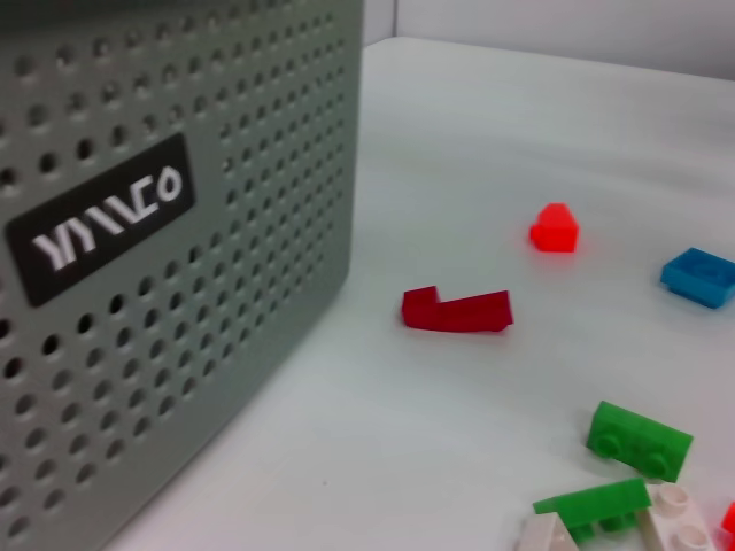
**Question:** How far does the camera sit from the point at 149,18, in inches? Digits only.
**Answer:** 6.4

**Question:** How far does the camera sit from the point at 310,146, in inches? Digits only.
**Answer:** 10.1

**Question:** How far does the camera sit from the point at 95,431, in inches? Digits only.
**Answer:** 7.1

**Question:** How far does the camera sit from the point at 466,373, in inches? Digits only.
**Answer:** 11.3

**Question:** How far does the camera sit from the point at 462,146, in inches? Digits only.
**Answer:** 20.7

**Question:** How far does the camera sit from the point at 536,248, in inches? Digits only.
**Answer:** 15.2

